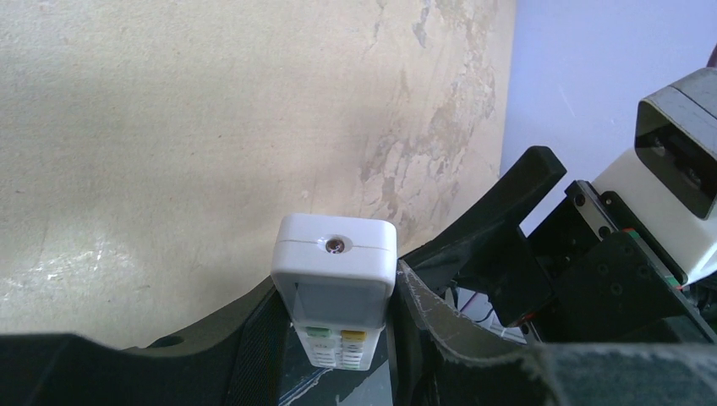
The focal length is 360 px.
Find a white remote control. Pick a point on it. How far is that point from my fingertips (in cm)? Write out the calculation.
Where the fingertips would meet: pixel (344, 266), depth ≈ 14.8 cm
White remote control: pixel (335, 251), depth ≈ 10.2 cm
Forward = object depth - fingertip depth = 10.2 - 14.8 = -4.6 cm
Right of the fingertips ≈ 0.0 cm
Down from the fingertips ≈ -1.2 cm
Total distance = √(forward² + right² + down²) = √((-4.6)² + 0.0² + (-1.2)²) = 4.8 cm
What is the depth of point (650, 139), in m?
0.147
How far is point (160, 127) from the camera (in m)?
0.186
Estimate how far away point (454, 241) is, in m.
0.198
